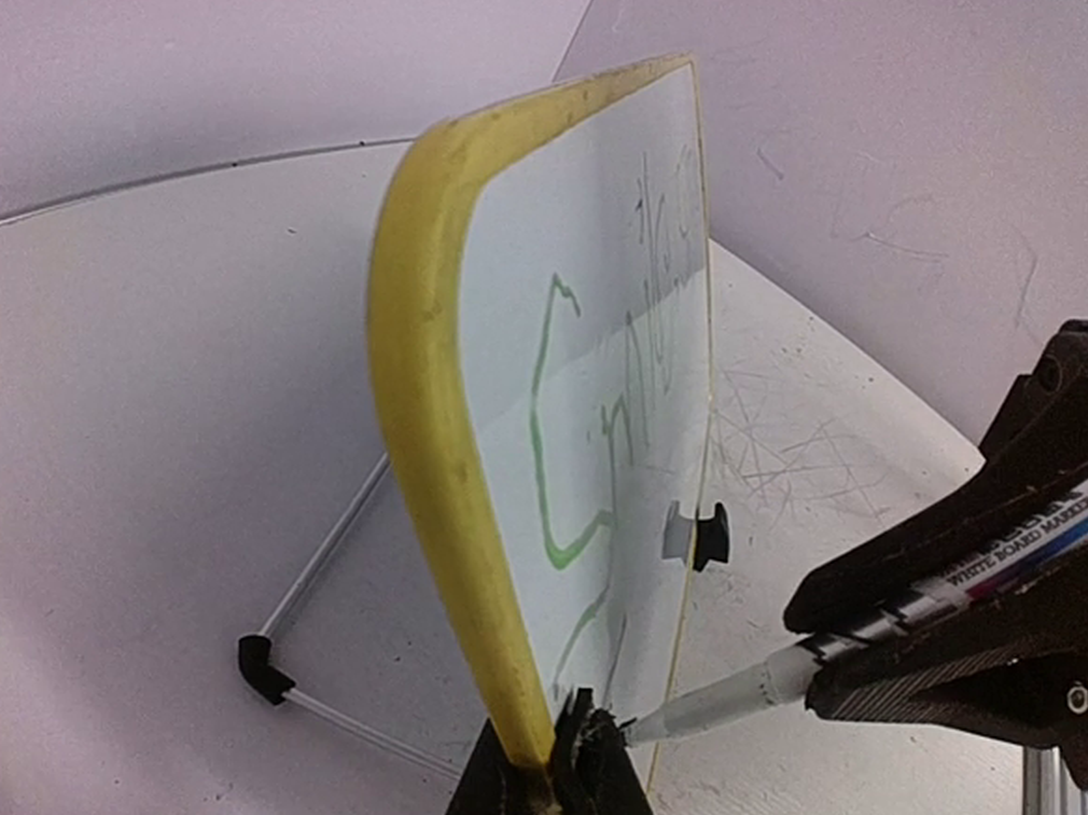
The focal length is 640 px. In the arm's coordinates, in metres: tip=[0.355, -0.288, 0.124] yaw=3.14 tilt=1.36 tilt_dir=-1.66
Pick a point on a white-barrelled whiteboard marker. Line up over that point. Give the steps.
White-barrelled whiteboard marker: pixel (1018, 545)
Spot straight below the gripper: (555, 733)
Gap right in the picture ≈ 0.058 m
Gap up in the picture ≈ 0.010 m
Picture right, in the arm's axes = (cos(yaw), sin(yaw)) = (cos(3.14), sin(3.14)) = (-1.000, 0.002)
Picture up, in the arm's axes = (-sin(yaw), cos(yaw)) = (-0.002, -1.000)
Move = gap right × picture right + gap up × picture up = 0.058 × (-1.000, 0.002) + 0.010 × (-0.002, -1.000) = (-0.058, -0.010) m
New position = tip + move = (0.355, -0.288) + (-0.058, -0.010) = (0.297, -0.298) m
Length of the move = √((-0.058)² + (-0.010)²) = 0.059 m
Lined up to begin with (within 0.02 m)? 0.059 ≥ 0.02, so no
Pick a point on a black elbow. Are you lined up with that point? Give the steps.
Black elbow: pixel (258, 668)
Spot straight below the gripper: (555, 733)
Gap right in the picture ≈ -0.061 m
Gap up in the picture ≈ 0.052 m
Picture right, in the arm's axes = (cos(yaw), sin(yaw)) = (cos(3.14), sin(3.14)) = (-1.000, 0.002)
Picture up, in the arm's axes = (-sin(yaw), cos(yaw)) = (-0.002, -1.000)
Move = gap right × picture right + gap up × picture up = -0.061 × (-1.000, 0.002) + 0.052 × (-0.002, -1.000) = (0.061, -0.052) m
New position = tip + move = (0.355, -0.288) + (0.061, -0.052) = (0.416, -0.340) m
Length of the move = √(0.061² + (-0.052)²) = 0.080 m
Lined up (within 0.02 m)? 0.080 ≥ 0.02, so no
